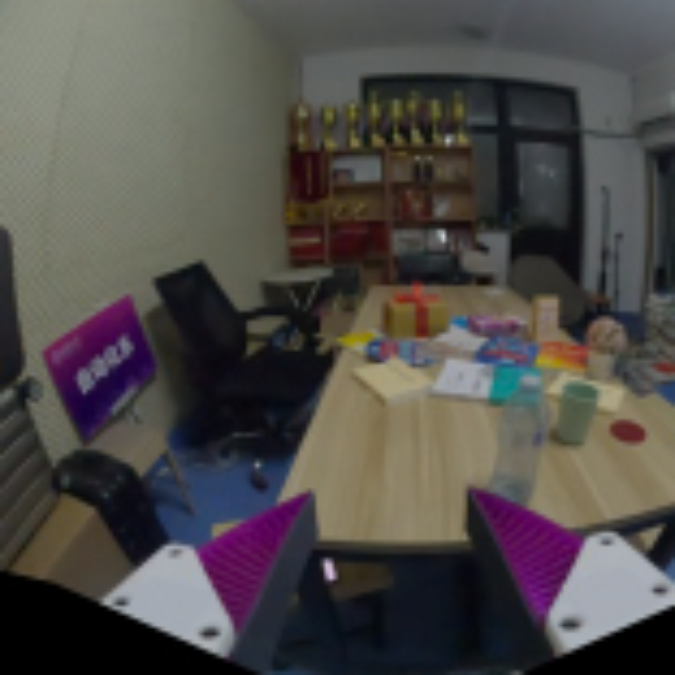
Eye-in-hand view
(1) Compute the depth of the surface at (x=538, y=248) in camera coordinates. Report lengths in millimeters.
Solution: I'd estimate 3600 millimeters.
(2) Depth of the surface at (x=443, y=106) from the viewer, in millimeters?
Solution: Its depth is about 3281 millimeters.
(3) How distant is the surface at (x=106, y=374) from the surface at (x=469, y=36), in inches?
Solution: It comes to 161.4 inches.
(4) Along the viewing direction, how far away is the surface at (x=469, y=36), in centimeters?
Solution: Close to 269.7 centimeters.
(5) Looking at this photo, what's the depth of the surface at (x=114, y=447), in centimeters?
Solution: Somewhere near 124.4 centimeters.
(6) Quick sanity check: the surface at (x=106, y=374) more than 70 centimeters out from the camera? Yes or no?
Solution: yes
